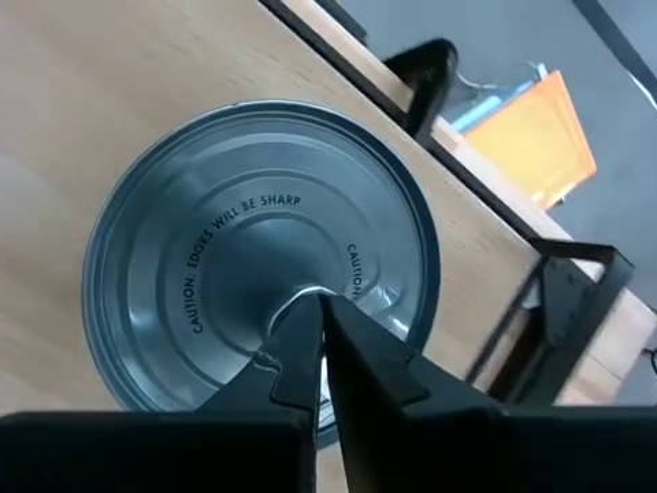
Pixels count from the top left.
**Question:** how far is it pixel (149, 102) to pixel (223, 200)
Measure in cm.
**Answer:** 3 cm

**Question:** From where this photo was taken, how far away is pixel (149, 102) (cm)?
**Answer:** 12 cm

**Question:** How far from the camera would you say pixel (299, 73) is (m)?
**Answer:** 0.13 m

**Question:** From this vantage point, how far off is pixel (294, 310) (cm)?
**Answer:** 10 cm

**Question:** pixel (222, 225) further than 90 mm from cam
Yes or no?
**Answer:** Yes

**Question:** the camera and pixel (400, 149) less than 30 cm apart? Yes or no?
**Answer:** Yes

